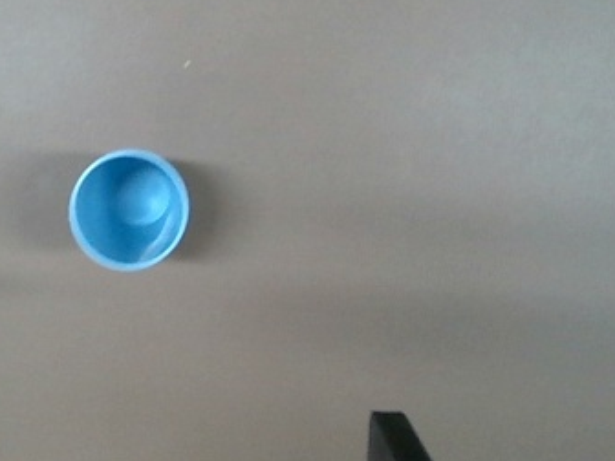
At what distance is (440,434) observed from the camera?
2.071 feet

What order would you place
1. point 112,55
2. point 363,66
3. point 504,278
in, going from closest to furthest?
point 112,55
point 363,66
point 504,278

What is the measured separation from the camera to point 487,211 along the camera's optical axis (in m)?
0.610

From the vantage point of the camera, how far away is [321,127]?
577 millimetres

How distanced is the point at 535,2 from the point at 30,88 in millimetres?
412

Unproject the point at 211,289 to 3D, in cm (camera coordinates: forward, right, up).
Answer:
(58.1, -8.0, -4.8)

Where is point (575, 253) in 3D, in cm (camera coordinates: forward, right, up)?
(62.8, 22.0, -1.8)

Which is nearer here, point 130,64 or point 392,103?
point 130,64

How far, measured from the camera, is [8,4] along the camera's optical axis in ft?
1.707

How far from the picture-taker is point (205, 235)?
57.4 cm

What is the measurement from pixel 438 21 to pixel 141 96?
0.806ft

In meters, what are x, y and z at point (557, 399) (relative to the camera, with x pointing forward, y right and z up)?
(0.644, 0.208, -0.142)

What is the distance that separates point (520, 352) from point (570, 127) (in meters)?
0.192

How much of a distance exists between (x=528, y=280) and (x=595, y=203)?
8.5 centimetres

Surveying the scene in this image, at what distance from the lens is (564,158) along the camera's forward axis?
61.5 cm

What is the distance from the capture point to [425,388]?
623 millimetres

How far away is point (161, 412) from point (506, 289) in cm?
30.4

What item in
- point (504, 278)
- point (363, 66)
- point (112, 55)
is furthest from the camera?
point (504, 278)

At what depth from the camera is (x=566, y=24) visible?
598 mm

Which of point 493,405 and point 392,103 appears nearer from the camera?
point 392,103

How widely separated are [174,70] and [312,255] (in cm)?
18.7

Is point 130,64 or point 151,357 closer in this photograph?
point 130,64

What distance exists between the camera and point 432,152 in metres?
0.595
